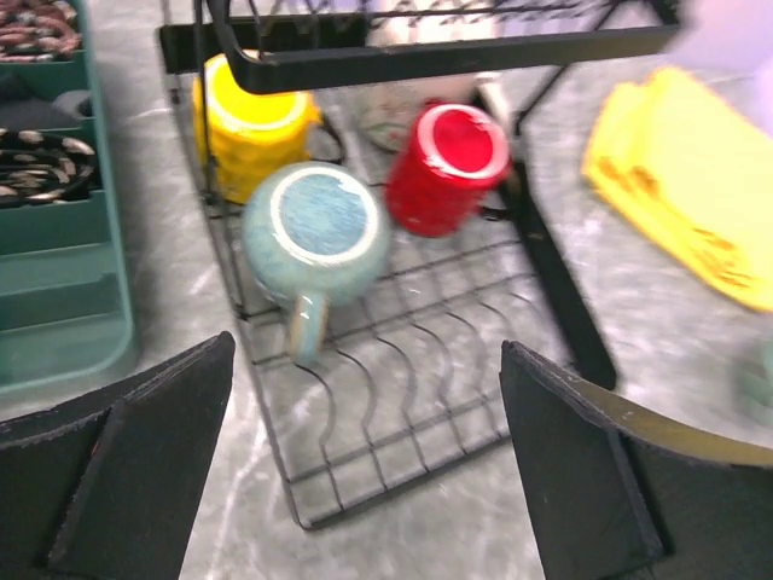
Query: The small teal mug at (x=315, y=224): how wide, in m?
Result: It measures about 0.098 meters.
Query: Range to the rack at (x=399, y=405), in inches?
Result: It's roughly 15.9 inches from the lens.
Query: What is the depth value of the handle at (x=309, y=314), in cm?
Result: The handle at (x=309, y=314) sits about 31.5 centimeters away.
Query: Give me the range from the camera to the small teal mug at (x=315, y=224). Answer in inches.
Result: I'd say 12.4 inches.
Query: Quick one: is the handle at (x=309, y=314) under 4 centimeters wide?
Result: yes
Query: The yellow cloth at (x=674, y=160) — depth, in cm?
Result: It's about 56.7 centimeters away.
